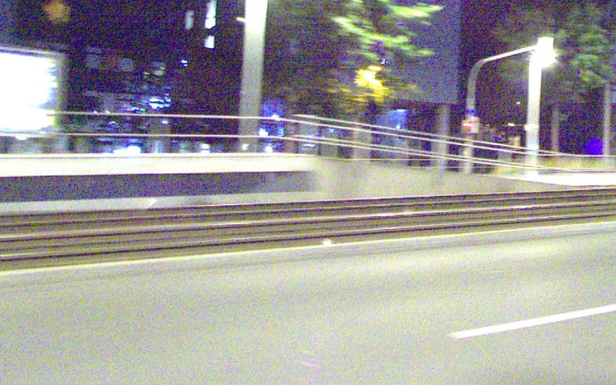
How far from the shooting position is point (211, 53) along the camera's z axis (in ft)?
185

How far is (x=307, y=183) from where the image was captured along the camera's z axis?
15983 millimetres

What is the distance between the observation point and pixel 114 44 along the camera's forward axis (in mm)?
53564

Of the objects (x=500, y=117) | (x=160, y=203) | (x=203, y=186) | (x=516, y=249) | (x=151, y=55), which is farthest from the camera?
(x=500, y=117)

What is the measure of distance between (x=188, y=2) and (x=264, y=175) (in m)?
57.8

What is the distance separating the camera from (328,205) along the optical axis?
42.8ft

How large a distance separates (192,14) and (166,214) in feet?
199

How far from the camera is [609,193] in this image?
1587cm

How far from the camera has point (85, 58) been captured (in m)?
52.8

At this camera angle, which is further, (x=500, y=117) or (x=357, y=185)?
(x=500, y=117)

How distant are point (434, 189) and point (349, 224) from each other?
5917 mm

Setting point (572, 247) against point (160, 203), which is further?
point (160, 203)

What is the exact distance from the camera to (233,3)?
54.1 m

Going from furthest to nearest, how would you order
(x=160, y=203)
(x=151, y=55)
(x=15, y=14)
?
(x=151, y=55)
(x=15, y=14)
(x=160, y=203)

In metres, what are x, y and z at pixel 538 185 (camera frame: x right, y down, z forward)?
(6.35, -0.16, 17.47)

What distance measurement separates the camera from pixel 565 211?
36.1 ft

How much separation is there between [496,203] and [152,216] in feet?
20.6

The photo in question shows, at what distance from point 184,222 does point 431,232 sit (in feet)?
11.8

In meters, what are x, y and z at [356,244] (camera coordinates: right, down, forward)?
(0.61, 0.61, 8.02)

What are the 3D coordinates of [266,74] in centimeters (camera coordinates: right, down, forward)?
(-193, -538, 3083)

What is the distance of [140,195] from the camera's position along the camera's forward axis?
14356 millimetres

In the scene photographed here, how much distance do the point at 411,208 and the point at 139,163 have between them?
18.2 ft

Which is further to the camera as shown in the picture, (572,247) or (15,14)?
(15,14)
